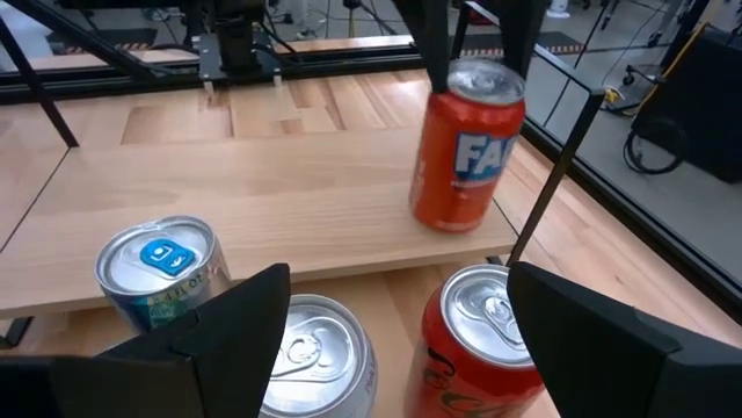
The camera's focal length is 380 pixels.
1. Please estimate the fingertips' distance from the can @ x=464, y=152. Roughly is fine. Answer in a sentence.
The can @ x=464, y=152 lies roughly 16 centimetres from the fingertips.
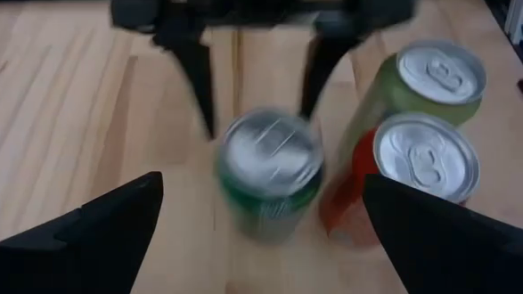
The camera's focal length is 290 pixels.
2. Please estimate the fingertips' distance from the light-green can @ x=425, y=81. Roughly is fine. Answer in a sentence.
The light-green can @ x=425, y=81 lies roughly 14 centimetres from the fingertips.
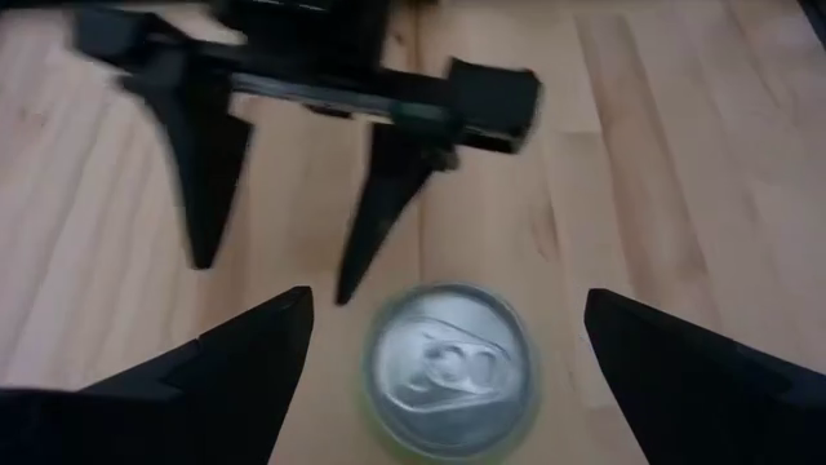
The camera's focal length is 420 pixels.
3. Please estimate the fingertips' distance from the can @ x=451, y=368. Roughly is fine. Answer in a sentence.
The can @ x=451, y=368 lies roughly 14 centimetres from the fingertips.
